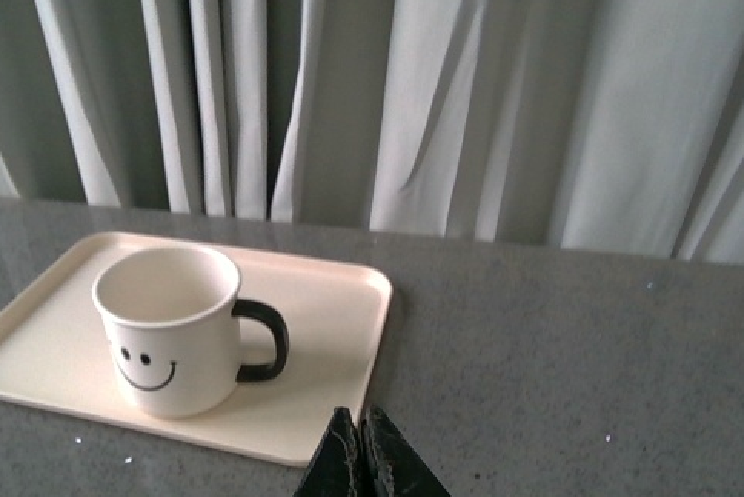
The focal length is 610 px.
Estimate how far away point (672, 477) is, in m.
0.375
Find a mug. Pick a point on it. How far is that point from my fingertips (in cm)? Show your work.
Where the fingertips would meet: pixel (357, 424), depth: about 10.0 cm
Mug: pixel (166, 302), depth: about 45.1 cm
Ahead = object depth - fingertip depth = 45.1 - 10.0 = 35.1 cm
Right of the fingertips: about -11.3 cm
Down from the fingertips: about -1.1 cm
Distance = sqrt(ahead^2 + right^2 + down^2) = sqrt(35.1^2 + (-11.3)^2 + (-1.1)^2) = 36.9 cm
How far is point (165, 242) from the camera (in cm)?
59.5
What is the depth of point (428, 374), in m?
0.453
